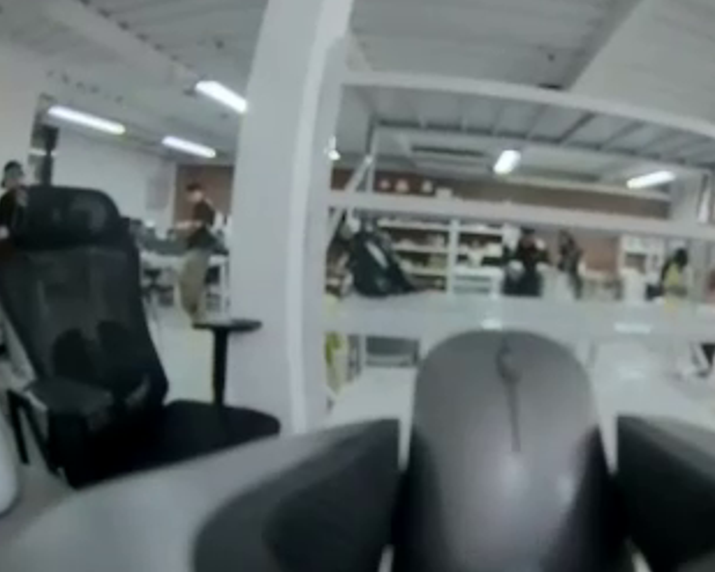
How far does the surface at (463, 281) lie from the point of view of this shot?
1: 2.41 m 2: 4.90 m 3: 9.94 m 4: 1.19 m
2
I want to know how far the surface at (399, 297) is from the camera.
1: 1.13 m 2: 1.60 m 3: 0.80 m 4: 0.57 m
2
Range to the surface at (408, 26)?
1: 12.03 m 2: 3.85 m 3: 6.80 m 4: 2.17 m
4
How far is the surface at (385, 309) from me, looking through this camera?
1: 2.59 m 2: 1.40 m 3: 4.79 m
2
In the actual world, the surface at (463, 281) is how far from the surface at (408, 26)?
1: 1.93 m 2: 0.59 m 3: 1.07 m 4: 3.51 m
4
